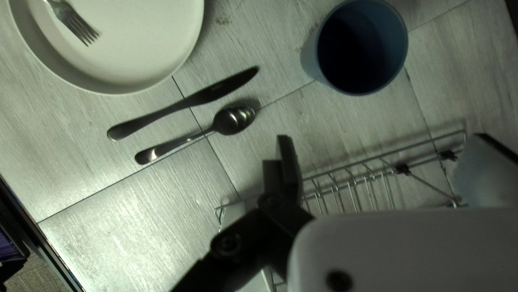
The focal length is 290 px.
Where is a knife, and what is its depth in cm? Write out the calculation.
Position in the image: (209, 94)
Endpoints: (108, 137), (255, 74)
Apparent size = sqrt((255 - 108)^2 + (137 - 74)^2) = 160 px
Physical size: about 23.7 cm
Distance = focal length * physical size / apparent size = 290 * 23.7 / 160 = 43.0 cm
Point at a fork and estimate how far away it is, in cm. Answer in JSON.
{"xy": [67, 15], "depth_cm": 39.6}
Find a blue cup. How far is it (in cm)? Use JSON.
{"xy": [353, 52], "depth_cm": 38.4}
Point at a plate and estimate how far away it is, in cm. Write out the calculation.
Position in the image: (148, 28)
Endpoints: (29, 47), (193, 47)
Apparent size = 193 - 29 = 164 px
Physical size: about 21.7 cm
Distance = focal length * physical size / apparent size = 290 * 21.7 / 164 = 38.4 cm
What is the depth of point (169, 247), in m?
0.476
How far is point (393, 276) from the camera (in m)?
0.067
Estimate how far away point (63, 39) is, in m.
0.403
